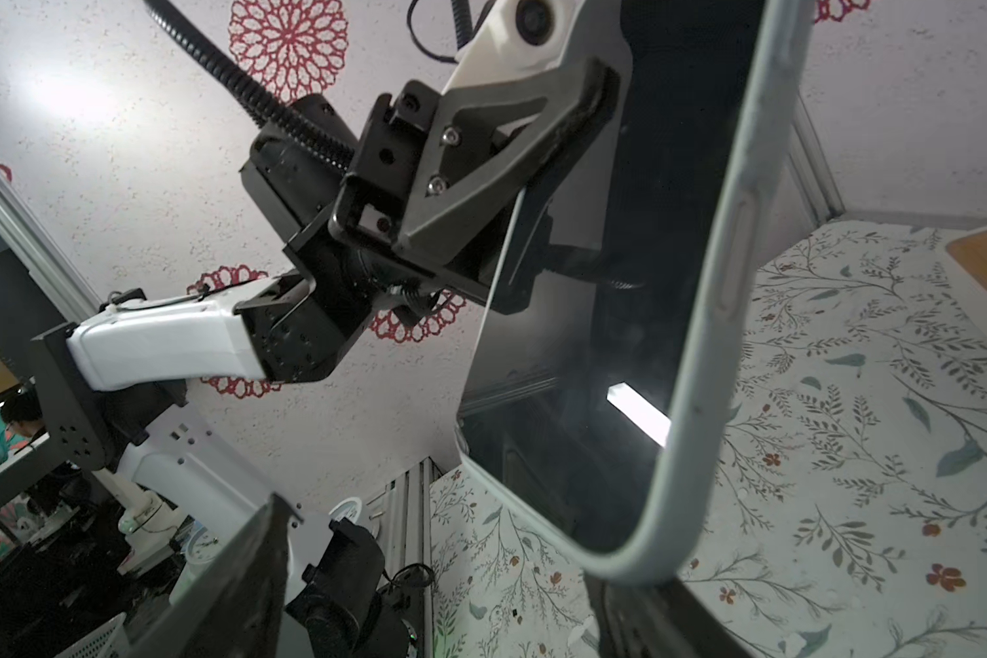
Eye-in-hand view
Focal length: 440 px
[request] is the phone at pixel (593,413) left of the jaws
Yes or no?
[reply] No
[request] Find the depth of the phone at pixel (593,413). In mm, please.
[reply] 87 mm
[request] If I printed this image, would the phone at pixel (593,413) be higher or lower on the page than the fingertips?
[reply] Higher
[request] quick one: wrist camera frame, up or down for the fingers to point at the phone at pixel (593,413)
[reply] Up
